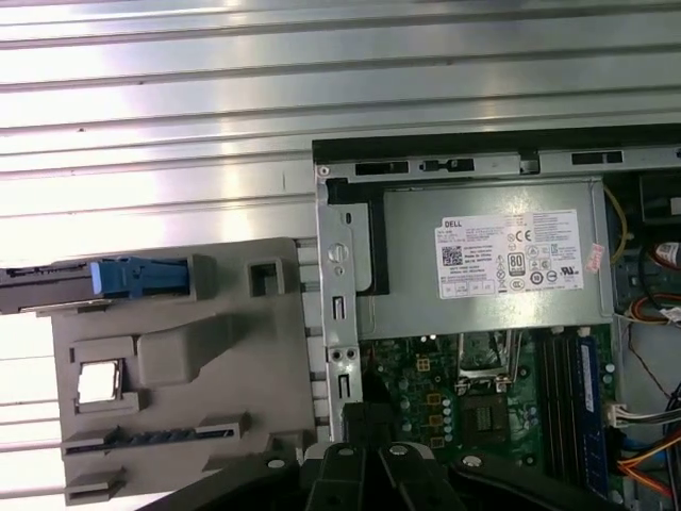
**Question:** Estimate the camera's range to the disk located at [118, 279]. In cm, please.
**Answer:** 22.2 cm

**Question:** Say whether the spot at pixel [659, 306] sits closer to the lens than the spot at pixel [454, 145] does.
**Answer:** no

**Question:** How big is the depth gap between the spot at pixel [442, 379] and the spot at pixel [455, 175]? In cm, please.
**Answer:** 14.4 cm

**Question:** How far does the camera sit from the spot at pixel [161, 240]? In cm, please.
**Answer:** 37.8 cm

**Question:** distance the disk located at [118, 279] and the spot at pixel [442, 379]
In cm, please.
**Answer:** 26.2 cm

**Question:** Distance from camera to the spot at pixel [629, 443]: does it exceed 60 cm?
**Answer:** no

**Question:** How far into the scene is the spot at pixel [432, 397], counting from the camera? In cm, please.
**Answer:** 35.3 cm

